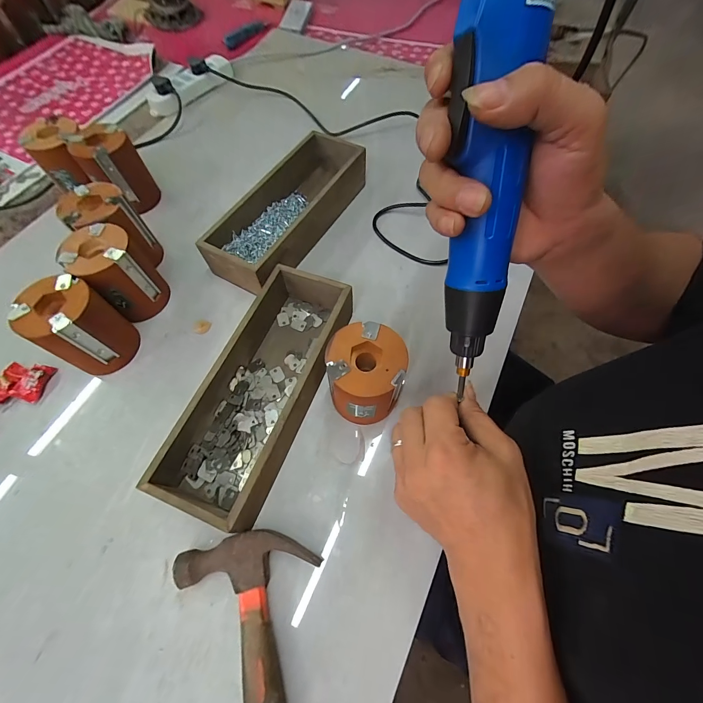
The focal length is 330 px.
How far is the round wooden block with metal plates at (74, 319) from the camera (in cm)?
38.8
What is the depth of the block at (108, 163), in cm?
51.1
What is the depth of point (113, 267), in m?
0.385
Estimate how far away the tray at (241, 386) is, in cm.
37.4
